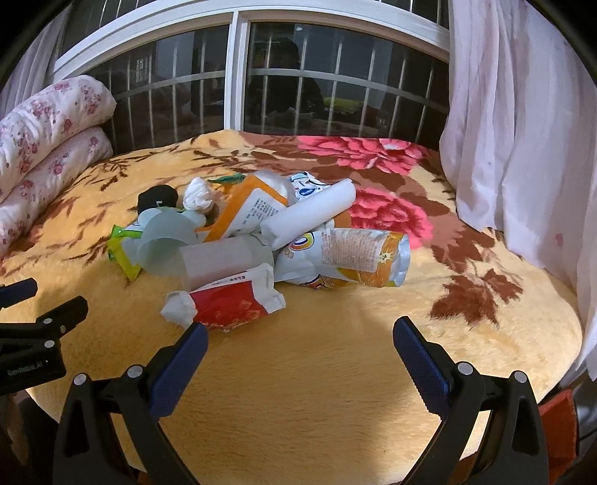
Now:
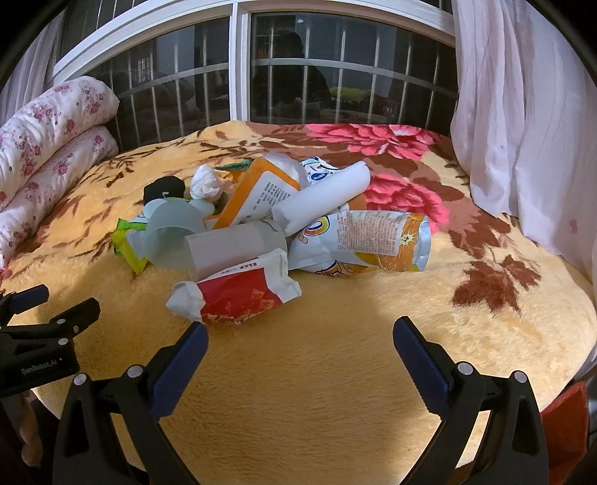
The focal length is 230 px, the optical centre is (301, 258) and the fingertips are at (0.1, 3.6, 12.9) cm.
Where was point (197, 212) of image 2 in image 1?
[189, 222]
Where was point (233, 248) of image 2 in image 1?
[224, 260]
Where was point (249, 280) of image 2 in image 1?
[238, 292]
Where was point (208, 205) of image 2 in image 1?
[200, 216]
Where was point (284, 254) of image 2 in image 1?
[271, 268]
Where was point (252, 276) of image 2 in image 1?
[241, 288]
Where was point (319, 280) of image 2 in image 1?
[302, 292]
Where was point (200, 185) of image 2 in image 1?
[193, 197]
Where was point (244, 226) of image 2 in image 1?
[234, 239]
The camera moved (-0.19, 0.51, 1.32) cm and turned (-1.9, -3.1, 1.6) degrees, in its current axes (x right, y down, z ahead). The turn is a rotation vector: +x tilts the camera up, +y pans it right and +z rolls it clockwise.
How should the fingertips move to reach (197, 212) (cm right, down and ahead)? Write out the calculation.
Match in image 1: (189, 222)
Lens distortion: small
With the camera's turn undone = (189, 222) rotated by (1.9, 3.1, -1.6) degrees = (202, 218)
Disparity in y = 218 - 212 = 6 px, too small to triangulate
Depth ≈ 19.6 cm
Right of the camera ≈ -9.6 cm
Down from the camera ≈ -4.3 cm
Offset = (right, down, depth) - fingertips = (-9.6, -4.3, 19.6) - (0.1, 3.6, 12.9) = (-9.7, -7.9, 6.7) cm
Would closing now pinch that exact spot? no
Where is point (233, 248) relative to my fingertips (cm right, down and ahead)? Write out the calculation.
Match in image 1: (224, 260)
Lens distortion: small
With the camera's turn undone = (224, 260) rotated by (1.9, 3.1, -1.6) degrees = (238, 254)
Disparity in y = 254 - 248 = 6 px, too small to triangulate
Depth ≈ 16.4 cm
Right of the camera = (x - centre x) · depth / focal length = (233 - 301) · 16.4 / 230 = -4.8 cm
Down from the camera = (y - centre y) · depth / focal length = (248 - 258) · 16.4 / 230 = -0.7 cm
Offset = (right, down, depth) - fingertips = (-4.8, -0.7, 16.4) - (0.1, 3.6, 12.9) = (-4.9, -4.3, 3.5) cm
Would closing now pinch that exact spot? no
